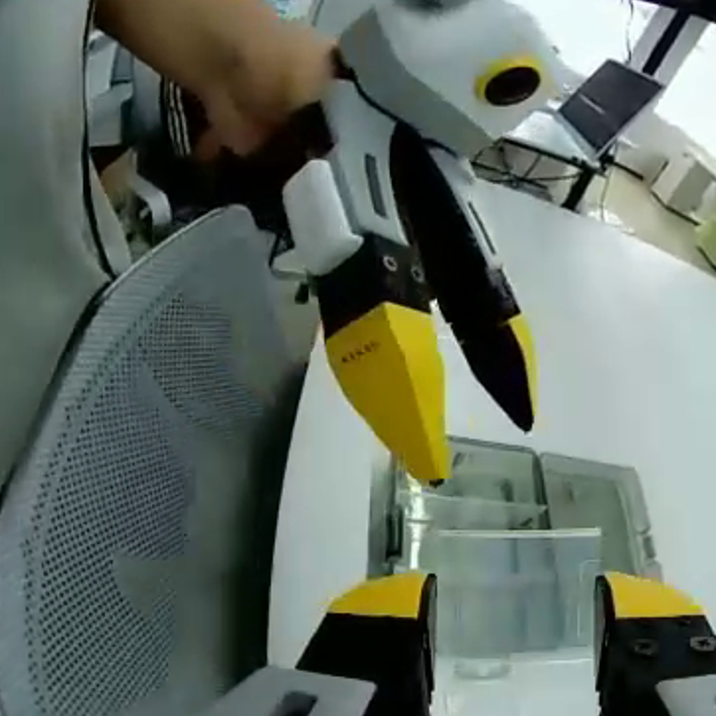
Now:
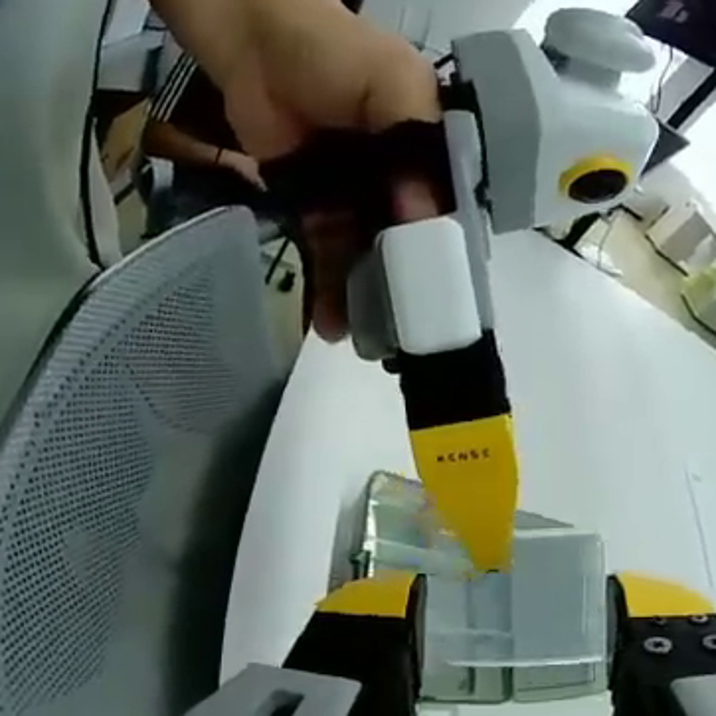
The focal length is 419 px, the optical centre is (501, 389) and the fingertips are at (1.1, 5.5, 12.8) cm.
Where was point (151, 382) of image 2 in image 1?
[173, 385]
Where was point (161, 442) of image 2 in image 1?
[192, 445]
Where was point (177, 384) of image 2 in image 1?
[200, 386]
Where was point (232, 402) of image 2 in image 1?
[258, 402]
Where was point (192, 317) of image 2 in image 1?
[205, 315]
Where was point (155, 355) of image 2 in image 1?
[173, 357]
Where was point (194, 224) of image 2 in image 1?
[194, 226]
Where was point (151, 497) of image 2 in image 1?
[191, 501]
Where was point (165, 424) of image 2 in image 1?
[194, 426]
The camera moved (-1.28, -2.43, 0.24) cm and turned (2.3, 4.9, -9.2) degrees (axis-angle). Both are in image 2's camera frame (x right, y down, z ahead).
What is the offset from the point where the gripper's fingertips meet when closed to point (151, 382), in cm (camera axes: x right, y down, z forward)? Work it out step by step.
Match in image 1: (173, 385)
Lens distortion: too large to triangulate
Depth ~ 18.7 cm
Right of the camera ~ -21.3 cm
Down from the camera ~ -0.4 cm
From the fingertips = (right, down, depth) - fingertips = (-21.3, -0.4, 18.7) - (1.1, 5.5, 12.8) = (-22.4, -5.9, 5.9) cm
If I closed now, would that point be between the fingertips? no
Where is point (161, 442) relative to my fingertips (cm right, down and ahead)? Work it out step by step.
Match in image 1: (192, 445)
Lens distortion: too large to triangulate
Depth ~ 20.1 cm
Right of the camera ~ -22.0 cm
Down from the camera ~ 3.4 cm
From the fingertips = (right, down, depth) - fingertips = (-22.0, 3.4, 20.1) - (1.1, 5.5, 12.8) = (-23.1, -2.1, 7.3) cm
If I closed now, would that point be between the fingertips? no
